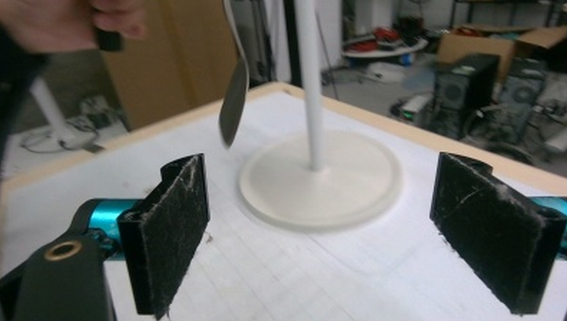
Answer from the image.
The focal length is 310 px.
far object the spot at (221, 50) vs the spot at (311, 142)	spot at (221, 50)
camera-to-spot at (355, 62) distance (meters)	2.818
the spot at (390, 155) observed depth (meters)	0.408
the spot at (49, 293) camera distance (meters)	0.049
